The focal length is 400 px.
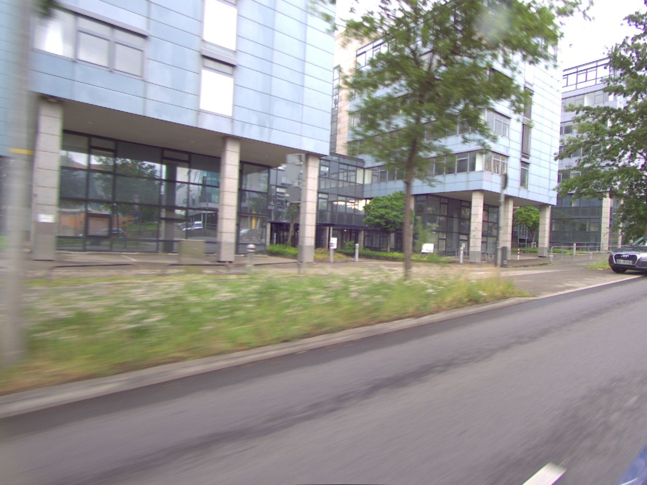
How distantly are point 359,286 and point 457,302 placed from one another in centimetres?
211

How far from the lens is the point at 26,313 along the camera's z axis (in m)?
4.14

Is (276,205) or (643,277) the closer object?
(643,277)

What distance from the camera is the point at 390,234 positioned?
42.6 meters

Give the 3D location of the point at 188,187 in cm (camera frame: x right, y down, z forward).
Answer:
(-830, -327, 2520)

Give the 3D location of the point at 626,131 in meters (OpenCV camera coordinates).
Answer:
(16.52, -5.81, 21.02)

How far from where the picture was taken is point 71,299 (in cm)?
492

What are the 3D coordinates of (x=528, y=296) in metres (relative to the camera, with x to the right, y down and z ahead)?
(4.79, 1.22, 9.17)

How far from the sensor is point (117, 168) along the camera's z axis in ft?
75.2

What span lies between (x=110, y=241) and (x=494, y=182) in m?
29.0

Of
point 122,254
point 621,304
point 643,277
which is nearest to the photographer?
point 621,304

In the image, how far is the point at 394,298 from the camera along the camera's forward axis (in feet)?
24.7

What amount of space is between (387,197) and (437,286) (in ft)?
98.4

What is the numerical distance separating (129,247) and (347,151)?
18.6 m

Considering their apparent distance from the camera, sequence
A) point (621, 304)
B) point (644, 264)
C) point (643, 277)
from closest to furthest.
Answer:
point (621, 304) → point (643, 277) → point (644, 264)

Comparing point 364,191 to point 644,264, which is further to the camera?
point 364,191

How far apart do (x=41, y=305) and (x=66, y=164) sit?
65.1ft

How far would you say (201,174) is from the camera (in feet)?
84.1

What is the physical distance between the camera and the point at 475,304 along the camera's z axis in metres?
7.91

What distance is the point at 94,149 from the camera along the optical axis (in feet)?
73.3

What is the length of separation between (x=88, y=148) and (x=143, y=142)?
2732 millimetres

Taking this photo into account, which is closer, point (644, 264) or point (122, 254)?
point (644, 264)

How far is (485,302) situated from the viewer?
8.16m
